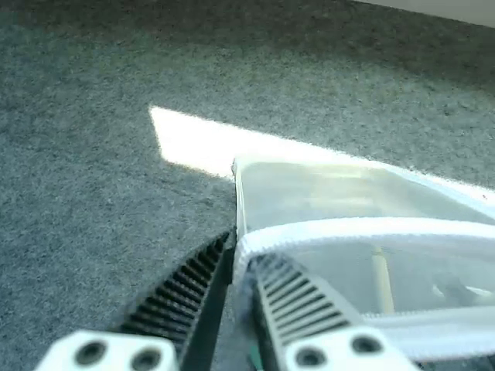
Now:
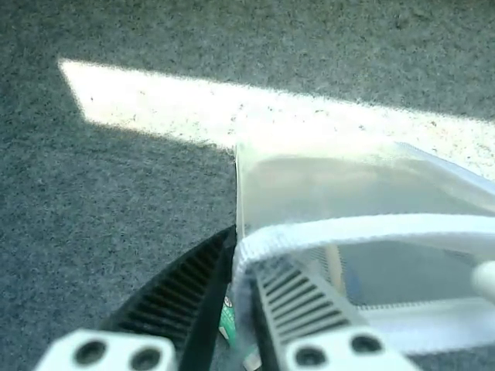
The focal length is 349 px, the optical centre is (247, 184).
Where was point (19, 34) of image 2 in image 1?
[122, 84]
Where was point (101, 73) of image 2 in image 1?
[183, 120]
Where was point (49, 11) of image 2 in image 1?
[149, 71]
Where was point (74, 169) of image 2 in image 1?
[142, 195]
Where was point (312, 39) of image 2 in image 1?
[369, 114]
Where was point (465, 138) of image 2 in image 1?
out of view
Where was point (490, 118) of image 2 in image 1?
out of view
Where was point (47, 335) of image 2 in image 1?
hidden
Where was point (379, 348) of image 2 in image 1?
on the gripper
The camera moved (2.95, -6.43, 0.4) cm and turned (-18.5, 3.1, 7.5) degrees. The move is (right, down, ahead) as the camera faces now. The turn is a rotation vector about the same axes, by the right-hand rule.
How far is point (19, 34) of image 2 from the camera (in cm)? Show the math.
Match in image 1: (122, 84)
Lens distortion: small
Corrected for the turn = (122, 84) rotated by (18.5, -3.1, -7.5) degrees = (56, -36)
Disparity in y = -36 − 34 = -70 px
Pixels from centre = -36 − 184 = -220 px
Depth = (focal length × move down − pixels from centre × move ahead) / disparity = (349 × (-6.43) − (-220) × 0.4) / (-70) = (-2244.07 − (-88)) / (-70) = -2156.07 / (-70) = 30.8 cm
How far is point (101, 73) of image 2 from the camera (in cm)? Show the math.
Match in image 1: (183, 120)
Lens distortion: small
Corrected for the turn = (183, 120) rotated by (18.5, -3.1, -7.5) degrees = (137, 2)
Disparity in y = 2 − 73 = -71 px
Pixels from centre = 2 − 184 = -182 px
Depth = (focal length × move down − pixels from centre × move ahead) / disparity = (349 × (-6.43) − (-182) × 0.4) / (-71) = (-2244.07 − (-72.8)) / (-71) = -2171.27 / (-71) = 30.6 cm
